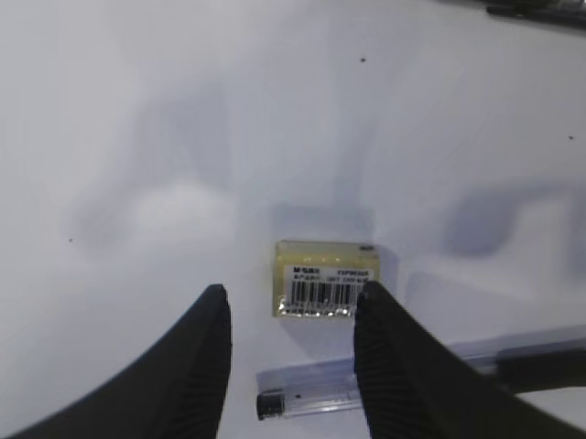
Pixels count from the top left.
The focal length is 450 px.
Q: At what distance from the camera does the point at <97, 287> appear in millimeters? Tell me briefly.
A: Estimated at 150 millimeters.
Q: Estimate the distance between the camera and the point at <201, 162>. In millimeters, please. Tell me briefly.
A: Depth: 138 millimeters.
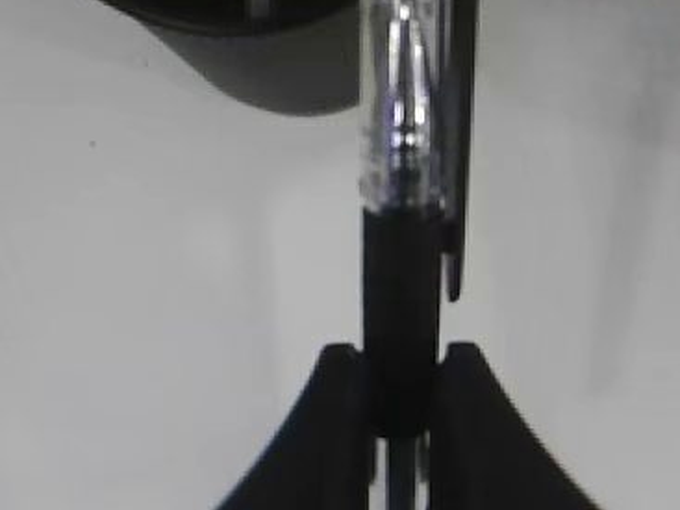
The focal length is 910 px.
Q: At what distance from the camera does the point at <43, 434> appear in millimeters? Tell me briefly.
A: Estimated at 259 millimeters.
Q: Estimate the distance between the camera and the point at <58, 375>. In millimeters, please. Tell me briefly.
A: Depth: 259 millimeters.
